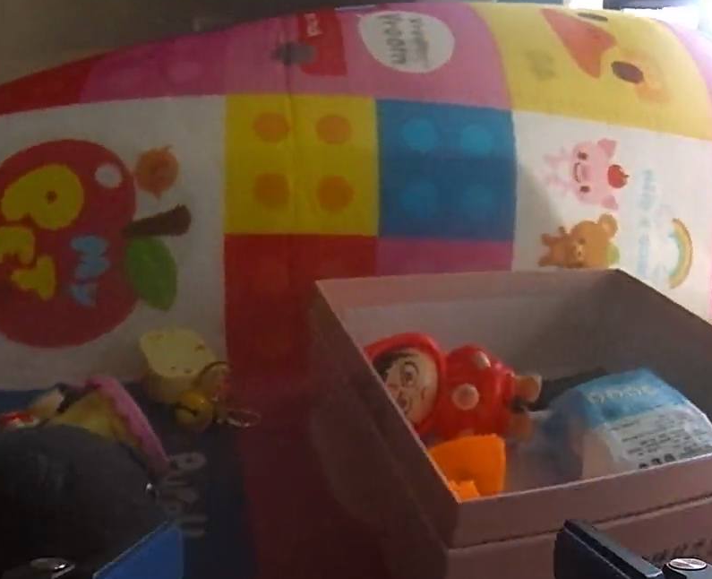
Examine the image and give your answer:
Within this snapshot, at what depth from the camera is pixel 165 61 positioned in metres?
0.45

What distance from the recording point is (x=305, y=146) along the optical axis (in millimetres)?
428

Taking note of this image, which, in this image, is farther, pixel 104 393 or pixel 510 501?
pixel 104 393

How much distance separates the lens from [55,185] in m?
0.39

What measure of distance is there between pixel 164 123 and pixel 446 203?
0.638ft

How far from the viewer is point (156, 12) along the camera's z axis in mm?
1137

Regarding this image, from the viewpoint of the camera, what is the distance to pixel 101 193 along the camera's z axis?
395 millimetres

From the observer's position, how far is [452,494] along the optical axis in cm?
18.3

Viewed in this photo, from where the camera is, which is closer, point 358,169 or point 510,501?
point 510,501

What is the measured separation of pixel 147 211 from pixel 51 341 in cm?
10.0

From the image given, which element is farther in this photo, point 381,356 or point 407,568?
point 381,356

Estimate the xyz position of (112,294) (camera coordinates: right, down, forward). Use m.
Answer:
(-0.149, 0.001, 0.391)

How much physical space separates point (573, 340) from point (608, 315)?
2.9 cm

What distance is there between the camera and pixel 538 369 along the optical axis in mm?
397

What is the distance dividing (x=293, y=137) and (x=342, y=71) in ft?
0.22

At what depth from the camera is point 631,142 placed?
0.49m

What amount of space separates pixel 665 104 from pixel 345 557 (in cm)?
44.9

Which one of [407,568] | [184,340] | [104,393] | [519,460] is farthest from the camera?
[184,340]

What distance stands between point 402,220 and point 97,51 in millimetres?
940

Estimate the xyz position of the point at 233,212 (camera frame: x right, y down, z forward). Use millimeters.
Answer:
(-77, -49, 413)

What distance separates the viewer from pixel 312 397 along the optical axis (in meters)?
0.36

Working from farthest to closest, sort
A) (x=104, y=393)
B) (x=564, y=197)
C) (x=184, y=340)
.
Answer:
(x=564, y=197)
(x=184, y=340)
(x=104, y=393)

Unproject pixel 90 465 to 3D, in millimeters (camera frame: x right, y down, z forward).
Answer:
(-84, 54, 195)
